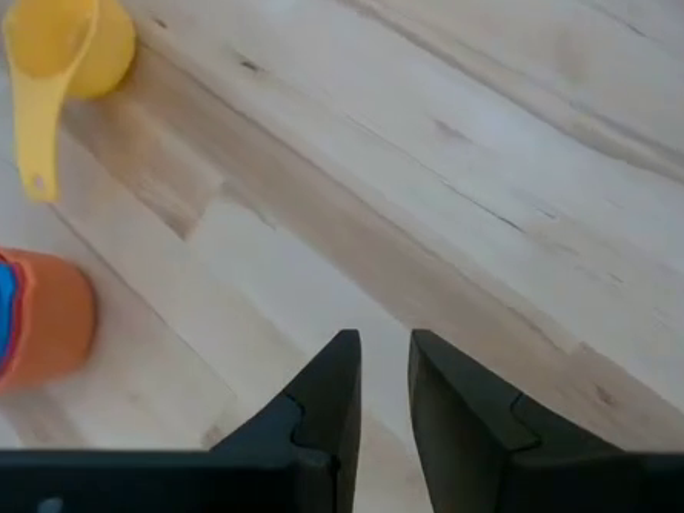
How far does pixel (123, 148) lie from the point of view of this shot (millimeters)?
312 millimetres
How far off is pixel (49, 125) from whoever took this picture (millimeters)?
283 millimetres
Is it more than 270 millimetres from the camera to pixel (627, 119)? True or false?
False
Tell me the depth offset from pixel (601, 264) to pixel (188, 358). Use millimeters.
70 millimetres
I wonder if pixel (389, 486) is further away from the camera than pixel (143, 142). True or false?
False
How far apart are pixel (188, 358) and pixel (143, 142) in real space, point to point (millimeters)?
135 millimetres
